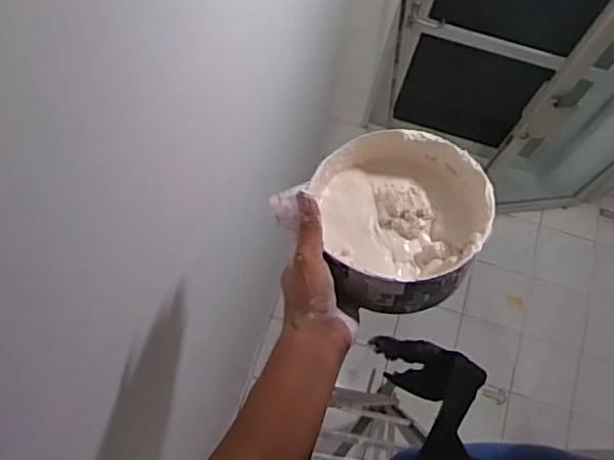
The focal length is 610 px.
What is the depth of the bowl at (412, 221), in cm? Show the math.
Edges: (307, 191), (493, 191)
Physical span ≈ 18.5 cm
Span in pixels = 493 − 307 = 186 px
Distance = focal length × physical span / span in pixels = 610 × 18.5 / 186 = 60.7 cm
